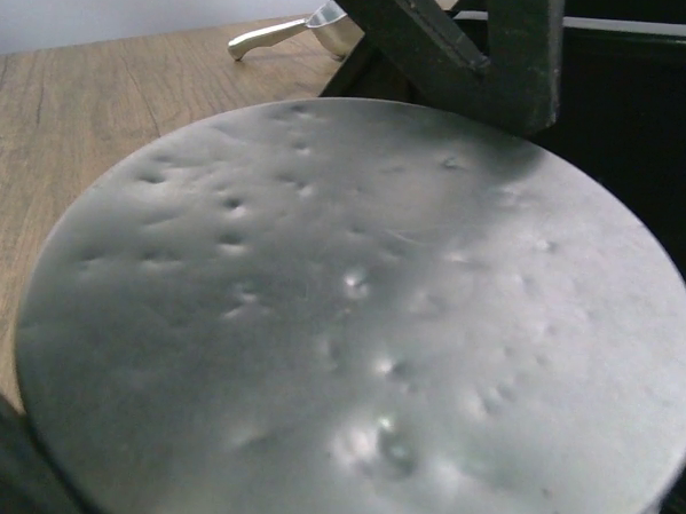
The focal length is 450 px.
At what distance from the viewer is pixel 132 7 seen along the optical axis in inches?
18.12

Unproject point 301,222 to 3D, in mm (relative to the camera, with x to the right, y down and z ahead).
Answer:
(-6, -5, 63)

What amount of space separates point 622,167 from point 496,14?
0.065 metres

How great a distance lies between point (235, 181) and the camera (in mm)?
69

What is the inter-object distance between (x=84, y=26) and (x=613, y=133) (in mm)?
519

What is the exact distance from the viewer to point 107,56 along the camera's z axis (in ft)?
1.238

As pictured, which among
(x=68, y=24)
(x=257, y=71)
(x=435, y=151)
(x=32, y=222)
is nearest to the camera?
(x=435, y=151)

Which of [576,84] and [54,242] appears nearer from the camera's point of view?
[54,242]

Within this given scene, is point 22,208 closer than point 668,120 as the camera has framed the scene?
No

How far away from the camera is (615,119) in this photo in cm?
10.6

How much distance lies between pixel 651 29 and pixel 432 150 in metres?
0.061

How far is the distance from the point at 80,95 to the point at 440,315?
13.50 inches

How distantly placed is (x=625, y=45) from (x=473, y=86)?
4.1cm

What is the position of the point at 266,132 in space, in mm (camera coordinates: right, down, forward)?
(-14, -22, 79)

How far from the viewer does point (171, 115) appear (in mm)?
273

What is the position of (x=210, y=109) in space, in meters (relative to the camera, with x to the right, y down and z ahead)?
(-0.082, -0.092, 0.277)

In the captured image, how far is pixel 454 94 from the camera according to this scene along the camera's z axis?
0.085 meters

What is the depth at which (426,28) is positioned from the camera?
0.268 feet

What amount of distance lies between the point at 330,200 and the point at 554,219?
0.032 meters

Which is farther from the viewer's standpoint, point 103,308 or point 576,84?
point 576,84

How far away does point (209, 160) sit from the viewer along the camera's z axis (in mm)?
74

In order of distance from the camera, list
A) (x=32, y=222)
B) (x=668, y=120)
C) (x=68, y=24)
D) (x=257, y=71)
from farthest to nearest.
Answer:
(x=68, y=24)
(x=257, y=71)
(x=32, y=222)
(x=668, y=120)

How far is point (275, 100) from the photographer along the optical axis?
0.286 meters
